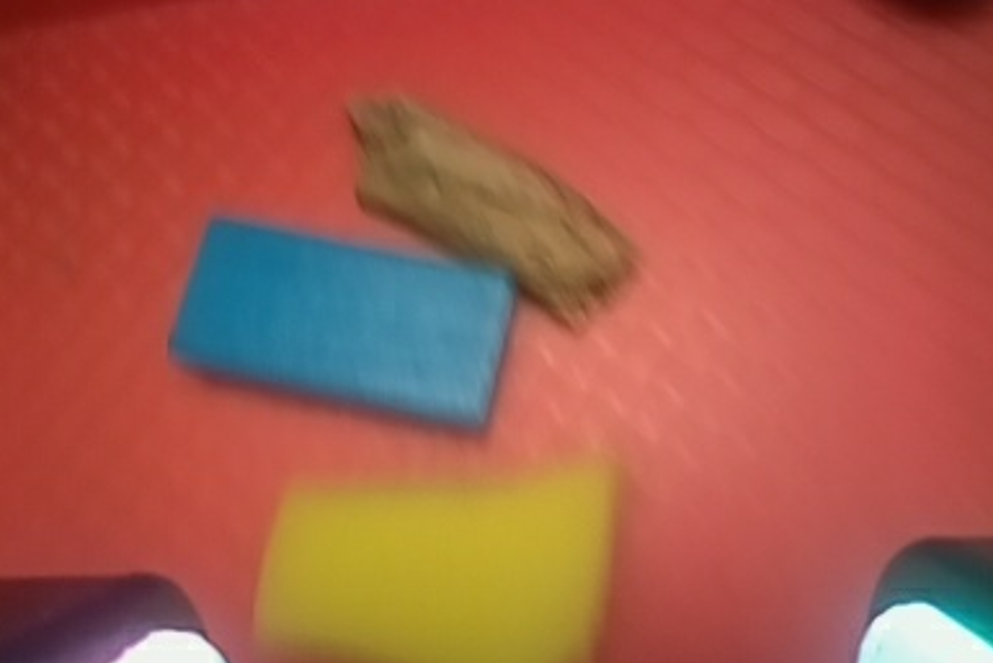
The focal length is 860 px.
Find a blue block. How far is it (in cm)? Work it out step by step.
Position in the image: (310, 313)
Opposite edges: (189, 286), (502, 352)
Size in the image = √((502 - 189)² + (352 - 286)²) = 320 px
Real size ≈ 6.1 cm
Depth = focal length × real size / size in the image = 860 × 6.1 / 320 = 16.4 cm
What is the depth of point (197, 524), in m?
0.164
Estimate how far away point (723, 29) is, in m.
0.189
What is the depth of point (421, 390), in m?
0.155
